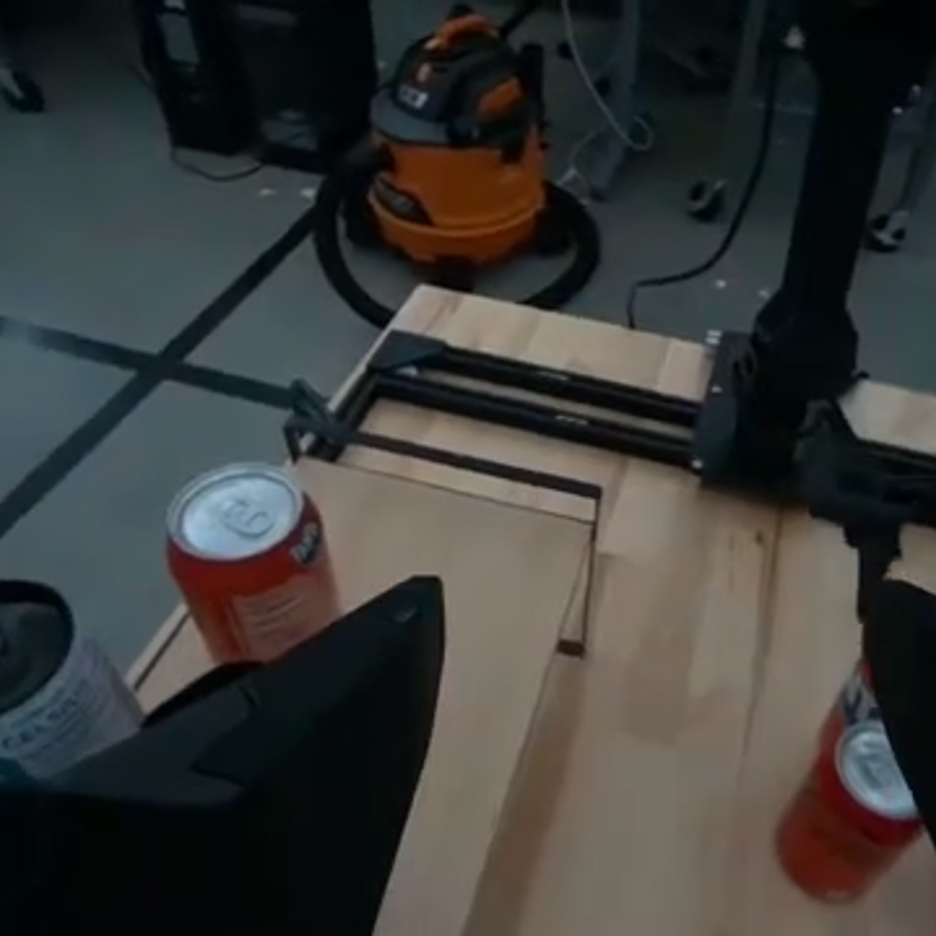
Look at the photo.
Operator question: how far should I jog the arm left/right and up/down to center on the red-and-silver can at pixel (848, 830)? -> In the wrist camera view, aligning the jaws with the red-and-silver can at pixel (848, 830) takes a move of 5.1 inches to the right and 10.9 inches down.
how far forward along the gripper's pointing direction is the red-and-silver can at pixel (848, 830) relative to the finger tips -> Depth-wise, along the approach, the red-and-silver can at pixel (848, 830) lies in front of the fingers by 10.3 inches.
